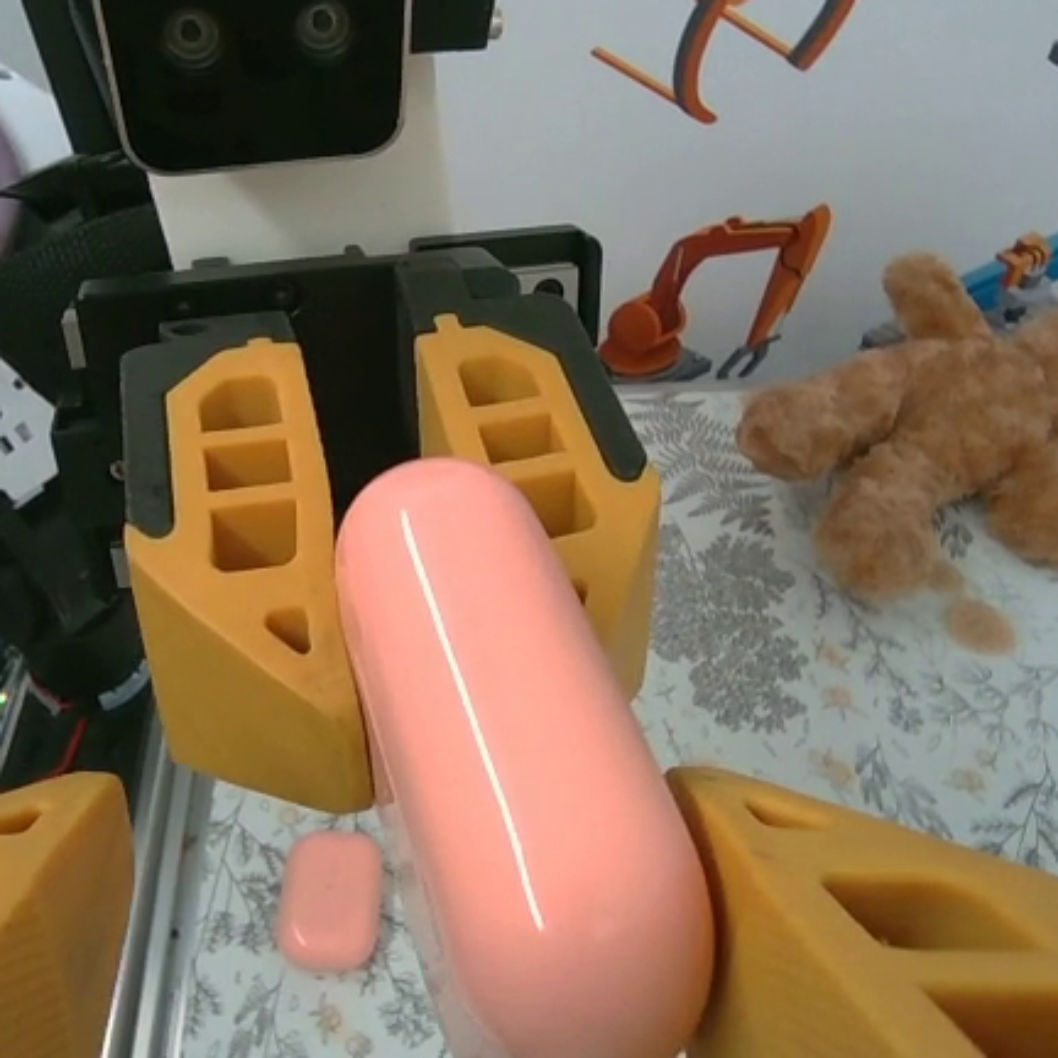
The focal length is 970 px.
Check whether the pink case located at (326,922) measures more than 80 mm from side to side.
No.
Between the teddy bear located at (1029,420) and the pink case located at (326,922), how far is it, in millimeters?
506
Between the pink case located at (326,922) and the teddy bear located at (1029,420), which is nearer the lens?
pink case
